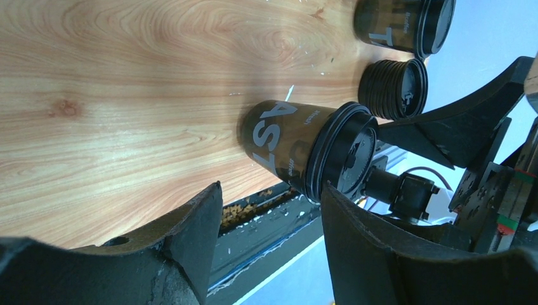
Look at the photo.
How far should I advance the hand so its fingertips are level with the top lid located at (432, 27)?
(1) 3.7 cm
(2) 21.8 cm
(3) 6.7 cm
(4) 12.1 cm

2

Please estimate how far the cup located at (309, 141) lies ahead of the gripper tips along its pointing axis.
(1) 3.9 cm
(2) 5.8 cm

2

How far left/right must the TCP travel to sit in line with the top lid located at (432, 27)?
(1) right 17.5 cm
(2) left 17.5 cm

1

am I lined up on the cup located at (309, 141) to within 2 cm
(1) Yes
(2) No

2

